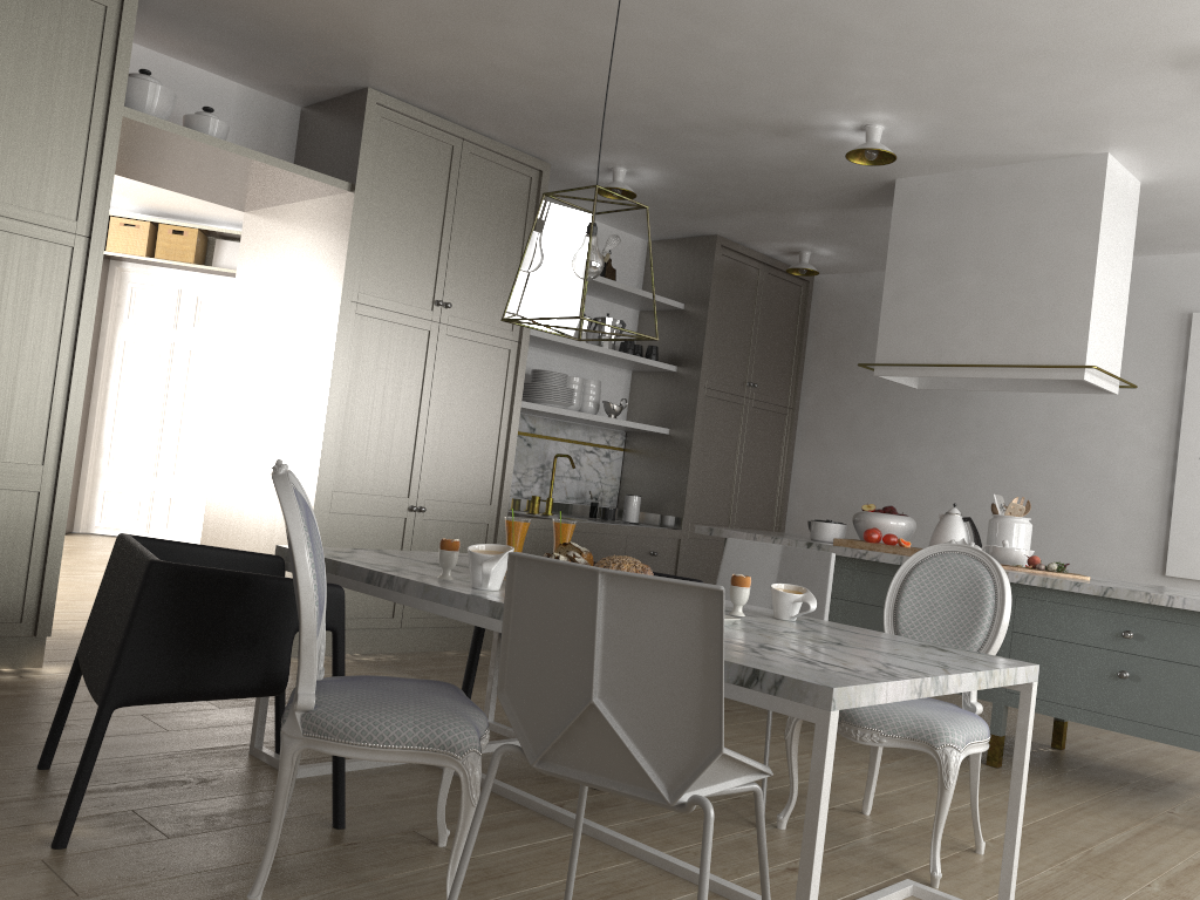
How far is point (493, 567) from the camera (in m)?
2.377
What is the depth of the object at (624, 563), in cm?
265.0
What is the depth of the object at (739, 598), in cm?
251.7
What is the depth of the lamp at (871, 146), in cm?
406.9
